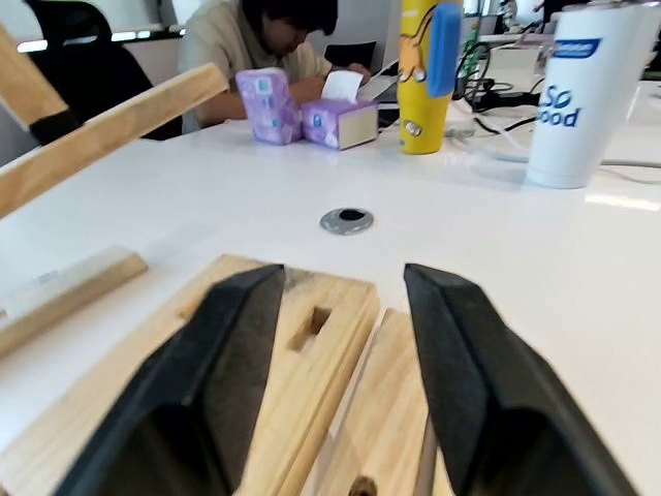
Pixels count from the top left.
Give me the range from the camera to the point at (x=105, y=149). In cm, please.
Roughly 20.2cm
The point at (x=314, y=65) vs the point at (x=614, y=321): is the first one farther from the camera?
Yes
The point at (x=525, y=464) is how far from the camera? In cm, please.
Roughly 5.4cm
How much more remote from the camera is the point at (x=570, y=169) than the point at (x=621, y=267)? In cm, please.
Roughly 10.4cm
